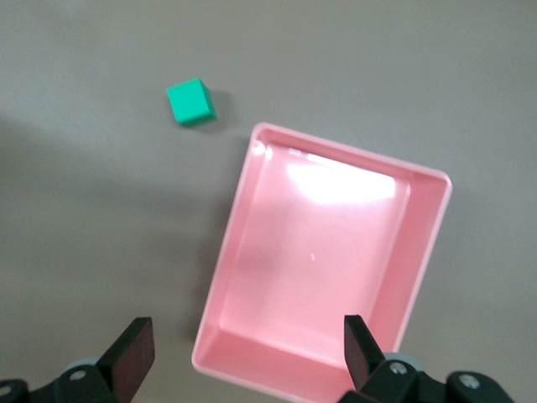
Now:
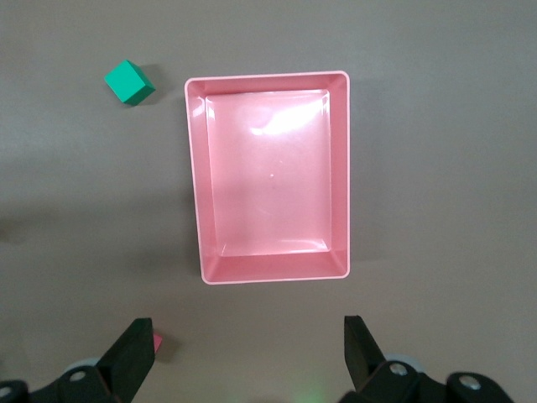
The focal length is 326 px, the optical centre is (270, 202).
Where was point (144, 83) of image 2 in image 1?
[208, 109]
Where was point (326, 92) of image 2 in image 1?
[406, 185]
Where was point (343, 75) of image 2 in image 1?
[445, 180]
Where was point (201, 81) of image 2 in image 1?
[274, 131]
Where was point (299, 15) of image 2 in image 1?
[404, 94]
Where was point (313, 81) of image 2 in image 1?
[398, 170]
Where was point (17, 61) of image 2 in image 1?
[85, 44]
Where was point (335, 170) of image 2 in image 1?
[390, 278]
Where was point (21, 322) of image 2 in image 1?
out of view
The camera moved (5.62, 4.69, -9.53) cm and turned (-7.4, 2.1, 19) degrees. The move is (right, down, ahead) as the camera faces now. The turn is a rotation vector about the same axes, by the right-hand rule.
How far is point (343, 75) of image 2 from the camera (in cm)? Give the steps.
Match in image 1: (445, 180)
Lens distortion: small
Corrected for the turn = (445, 180) rotated by (7.4, -2.1, -19) degrees = (411, 84)
Parallax in x = 411 - 343 = 68 px
Pixels from centre = 411 - 270 = 141 px
Depth = (focal length * move right - pixels from centre * move ahead) / parallax = (326 * 5.62 - 141 * (-9.53)) / 68 = (1832.12 - (-1343.73)) / 68 = 3175.85 / 68 = 46.7 cm
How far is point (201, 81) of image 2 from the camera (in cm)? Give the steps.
Match in image 1: (274, 131)
Lens distortion: small
Corrected for the turn = (274, 131) rotated by (7.4, -2.1, -19) degrees = (231, 91)
Parallax in x = 231 - 201 = 30 px
Pixels from centre = 231 - 270 = -39 px
Depth = (focal length * move right - pixels from centre * move ahead) / parallax = (326 * 5.62 - (-39) * (-9.53)) / 30 = (1832.12 - 371.67) / 30 = 1460.45 / 30 = 48.7 cm
